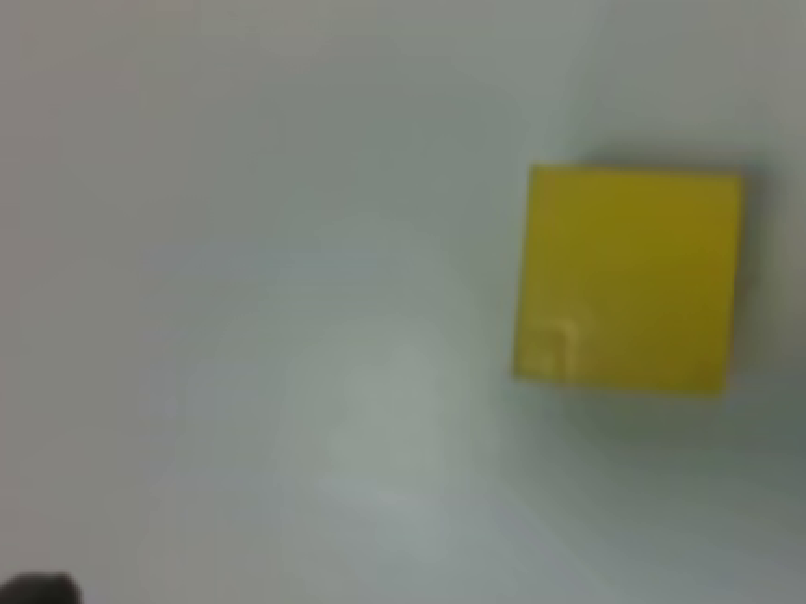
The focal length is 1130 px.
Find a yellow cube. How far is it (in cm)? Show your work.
Pixel: (630, 251)
Edges: (618, 388), (638, 171)
Size in the image = sqrt((638 - 618)^2 + (388 - 171)^2) = 218 px
Actual size: about 4.0 cm
Depth = focal length * actual size / size in the image = 1130 * 4.0 / 218 = 20.7 cm
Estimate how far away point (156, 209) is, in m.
0.261
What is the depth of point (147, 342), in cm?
26.1
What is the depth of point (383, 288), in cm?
25.3
